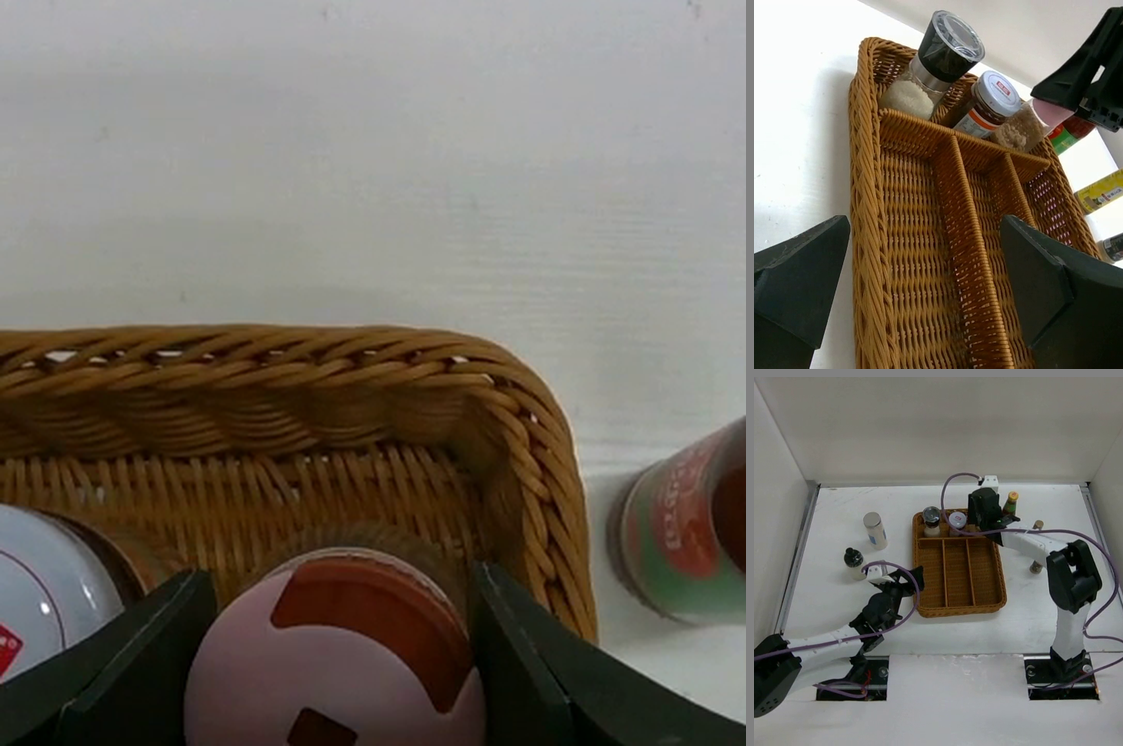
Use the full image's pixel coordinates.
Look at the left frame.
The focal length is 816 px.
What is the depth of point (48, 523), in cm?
16.0
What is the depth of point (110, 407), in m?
0.227
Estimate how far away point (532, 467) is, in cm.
20.2
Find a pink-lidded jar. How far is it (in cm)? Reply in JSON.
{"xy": [325, 732], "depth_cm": 11.3}
